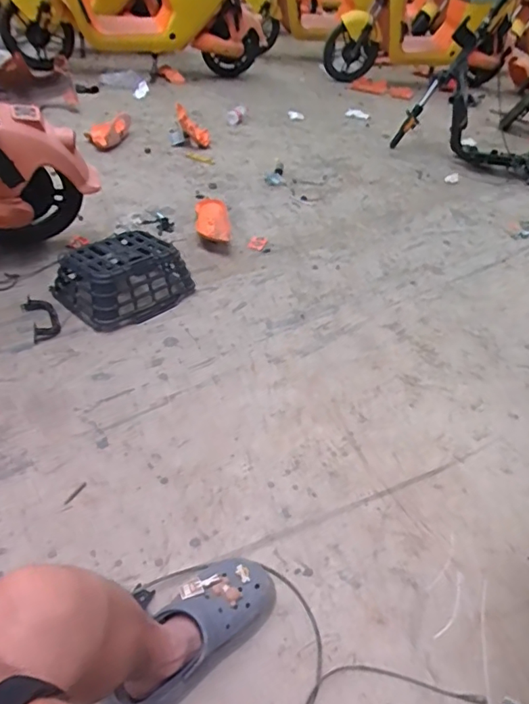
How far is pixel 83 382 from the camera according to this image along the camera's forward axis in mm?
1064

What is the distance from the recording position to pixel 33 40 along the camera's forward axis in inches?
78.85

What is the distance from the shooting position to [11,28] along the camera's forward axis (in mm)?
2039

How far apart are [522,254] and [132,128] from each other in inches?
60.68

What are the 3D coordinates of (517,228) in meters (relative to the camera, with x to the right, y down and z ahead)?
(0.957, -0.467, 1.883)

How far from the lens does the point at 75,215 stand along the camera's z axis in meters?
1.369

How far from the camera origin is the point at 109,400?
3.404ft

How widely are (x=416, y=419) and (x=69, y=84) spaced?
1859 mm

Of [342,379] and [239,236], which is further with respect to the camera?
[239,236]

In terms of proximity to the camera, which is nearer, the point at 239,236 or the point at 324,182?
the point at 239,236

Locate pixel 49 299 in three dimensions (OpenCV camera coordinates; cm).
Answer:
(-53.2, -13.0, 123.1)

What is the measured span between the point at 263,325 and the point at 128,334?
1.116 ft

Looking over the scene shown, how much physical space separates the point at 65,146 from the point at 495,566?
1.254 metres

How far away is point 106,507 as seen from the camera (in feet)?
2.844

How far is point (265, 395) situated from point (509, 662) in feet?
2.073

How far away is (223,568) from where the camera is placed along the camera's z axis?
2.512ft

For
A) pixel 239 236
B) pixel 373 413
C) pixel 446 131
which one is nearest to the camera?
pixel 373 413

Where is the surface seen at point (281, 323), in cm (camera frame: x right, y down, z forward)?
(4.5, -7.6, 130.6)

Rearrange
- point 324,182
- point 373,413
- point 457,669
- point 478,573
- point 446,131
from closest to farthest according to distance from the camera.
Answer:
point 457,669, point 478,573, point 373,413, point 324,182, point 446,131

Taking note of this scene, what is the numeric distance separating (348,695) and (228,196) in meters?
1.514

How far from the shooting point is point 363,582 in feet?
2.707

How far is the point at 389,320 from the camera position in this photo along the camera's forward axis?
4.502ft

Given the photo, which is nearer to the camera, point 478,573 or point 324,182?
point 478,573
